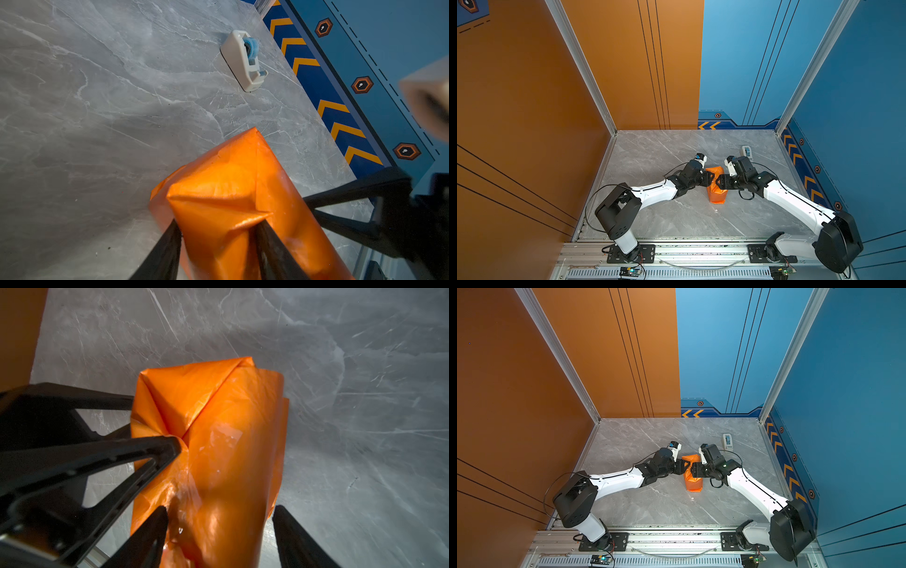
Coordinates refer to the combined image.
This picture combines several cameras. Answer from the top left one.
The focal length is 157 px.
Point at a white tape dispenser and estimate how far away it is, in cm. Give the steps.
Location: (242, 61)
Edge pixels: (230, 68), (258, 52)
Size in pixels = √((258 - 230)² + (68 - 52)²) = 32 px
True size ≈ 6.6 cm
Distance from the camera = focal length · true size / size in pixels = 157 · 6.6 / 32 = 32.4 cm
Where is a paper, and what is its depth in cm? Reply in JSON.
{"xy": [231, 189], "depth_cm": 9.2}
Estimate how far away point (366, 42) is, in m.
0.421
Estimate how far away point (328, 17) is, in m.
0.467
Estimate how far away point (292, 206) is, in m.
0.110
